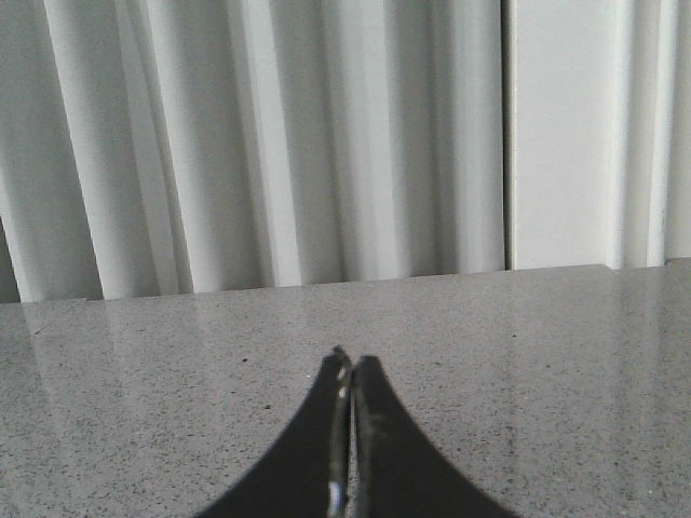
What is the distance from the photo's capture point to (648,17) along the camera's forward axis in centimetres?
58.5

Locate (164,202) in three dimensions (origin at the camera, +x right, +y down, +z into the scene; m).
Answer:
(-0.243, -0.059, 0.697)

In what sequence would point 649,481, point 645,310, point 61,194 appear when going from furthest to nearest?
point 61,194 > point 645,310 > point 649,481

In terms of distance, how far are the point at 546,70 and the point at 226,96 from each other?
38.8cm

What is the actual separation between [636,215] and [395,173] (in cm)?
29.7

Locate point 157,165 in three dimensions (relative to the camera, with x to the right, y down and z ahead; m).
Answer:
(-0.248, -0.106, 0.685)

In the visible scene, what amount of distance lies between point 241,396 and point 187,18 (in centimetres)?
45.0

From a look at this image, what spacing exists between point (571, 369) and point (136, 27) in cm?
60.5

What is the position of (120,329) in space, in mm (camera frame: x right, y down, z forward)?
(-259, 93, 601)

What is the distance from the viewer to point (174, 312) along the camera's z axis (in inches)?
25.30

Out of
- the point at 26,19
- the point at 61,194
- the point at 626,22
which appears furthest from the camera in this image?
the point at 61,194

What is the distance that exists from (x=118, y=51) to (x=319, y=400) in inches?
27.00

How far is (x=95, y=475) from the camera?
350mm

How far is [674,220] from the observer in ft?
2.15

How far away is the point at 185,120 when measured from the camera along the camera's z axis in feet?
2.15

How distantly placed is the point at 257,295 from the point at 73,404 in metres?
0.27

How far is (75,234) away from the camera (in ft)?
2.36

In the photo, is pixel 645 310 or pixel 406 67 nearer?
pixel 645 310

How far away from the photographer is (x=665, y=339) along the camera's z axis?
47.0 centimetres

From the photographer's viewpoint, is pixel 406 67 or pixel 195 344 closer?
pixel 195 344

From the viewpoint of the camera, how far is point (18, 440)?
1.301 ft

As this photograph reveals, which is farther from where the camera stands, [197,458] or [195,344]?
[195,344]

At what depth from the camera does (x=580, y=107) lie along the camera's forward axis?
2.070ft
